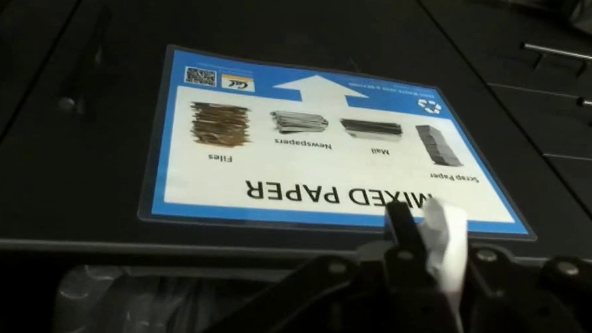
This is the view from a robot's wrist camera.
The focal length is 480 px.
Input: Distance of the spot at (481,201) from the lens?
Output: 0.385 m
Input: Distance of the crumpled white scrap at (449,244) from the lens?
Output: 0.137 m
Input: Distance of the spot at (105,37) from the lens?
Output: 0.461 m
Input: Distance of the spot at (180,230) from the lens?
Output: 0.301 m
Input: Distance of the spot at (371,231) from the lens?
Output: 0.334 m
